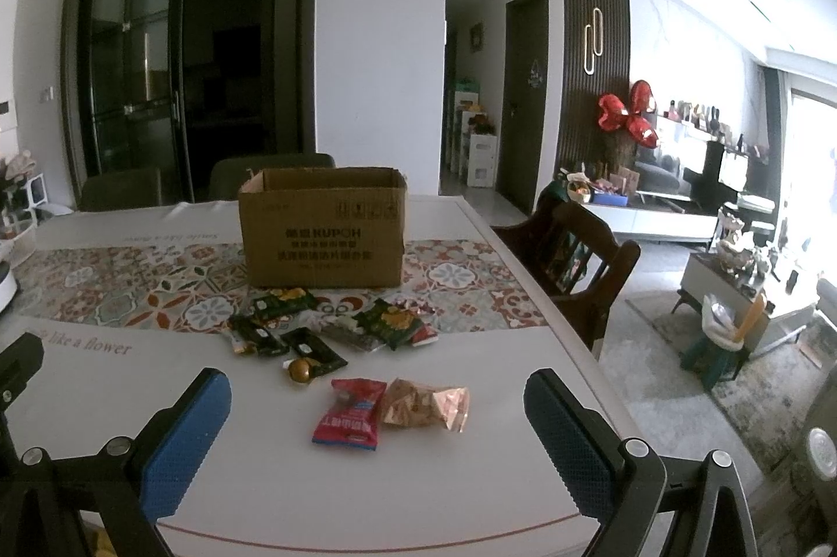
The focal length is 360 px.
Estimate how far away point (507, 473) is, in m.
0.256
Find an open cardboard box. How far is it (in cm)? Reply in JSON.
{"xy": [323, 236], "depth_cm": 48.2}
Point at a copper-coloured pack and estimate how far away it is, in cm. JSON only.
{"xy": [428, 404], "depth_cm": 29.3}
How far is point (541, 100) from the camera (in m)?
2.609
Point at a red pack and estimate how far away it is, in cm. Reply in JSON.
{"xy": [349, 413], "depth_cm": 30.0}
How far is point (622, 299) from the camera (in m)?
1.777
